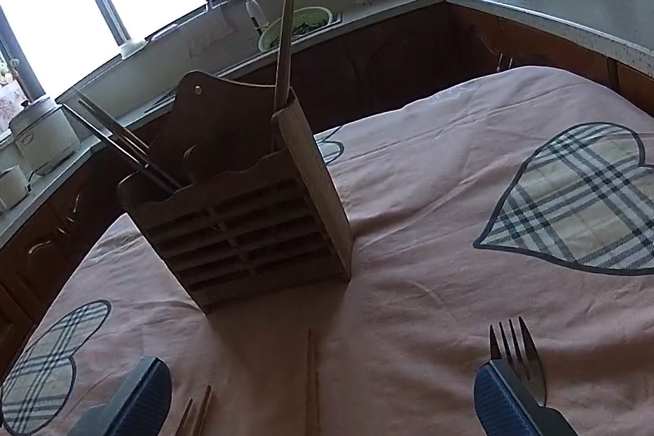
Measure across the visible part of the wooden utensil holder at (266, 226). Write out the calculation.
Actual size: about 18.9 cm
Opposite edges: (180, 83), (269, 291)
Apparent size = sqrt((269 - 180)^2 + (291 - 83)^2) = 226 px
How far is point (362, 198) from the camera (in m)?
0.425
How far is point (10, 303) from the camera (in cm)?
102.1
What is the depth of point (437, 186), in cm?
38.3
